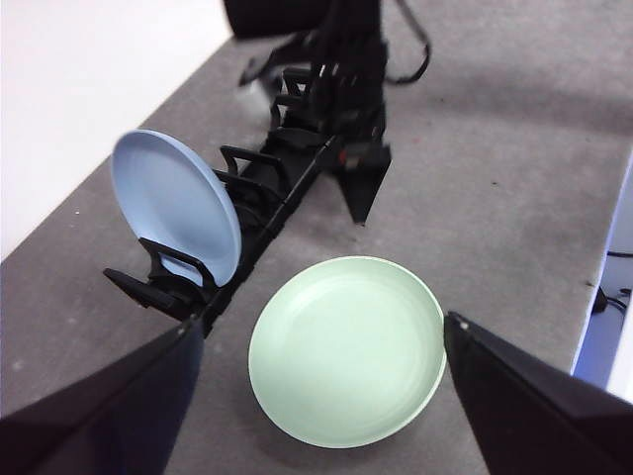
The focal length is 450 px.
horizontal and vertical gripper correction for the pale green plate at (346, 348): Right 2cm and down 20cm
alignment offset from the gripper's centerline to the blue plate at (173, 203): Left 18cm and down 8cm
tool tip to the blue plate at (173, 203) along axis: 40cm
